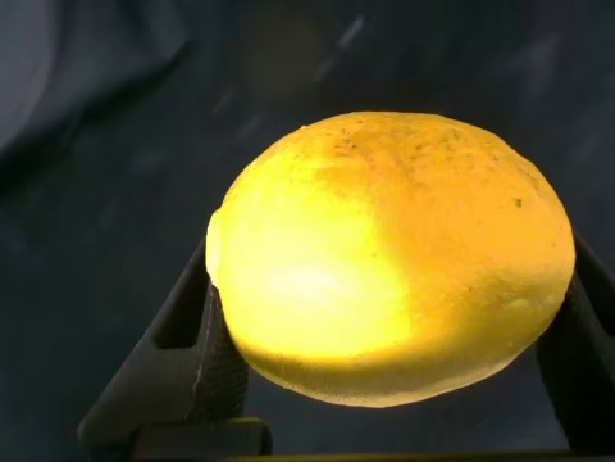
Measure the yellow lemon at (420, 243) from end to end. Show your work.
Physical span ~ 6.9 cm
Endpoints: (224, 309), (558, 198)
Apparent span = sqrt((558 - 224)**2 + (309 - 198)**2) = 352 px
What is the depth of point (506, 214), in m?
0.07
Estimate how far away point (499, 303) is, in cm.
7.0
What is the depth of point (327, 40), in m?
0.15
